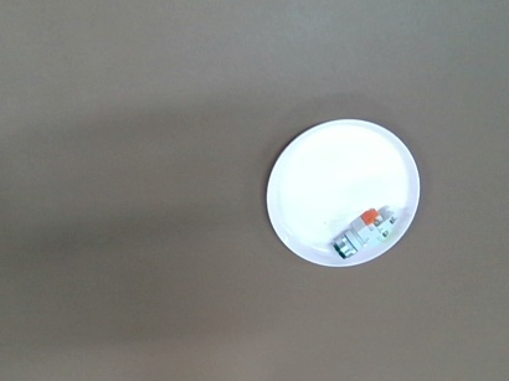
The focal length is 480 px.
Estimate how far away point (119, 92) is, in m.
0.563
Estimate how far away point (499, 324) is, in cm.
65.7
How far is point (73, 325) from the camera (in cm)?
67.4
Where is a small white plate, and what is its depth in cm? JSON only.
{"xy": [345, 168], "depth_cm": 58.2}
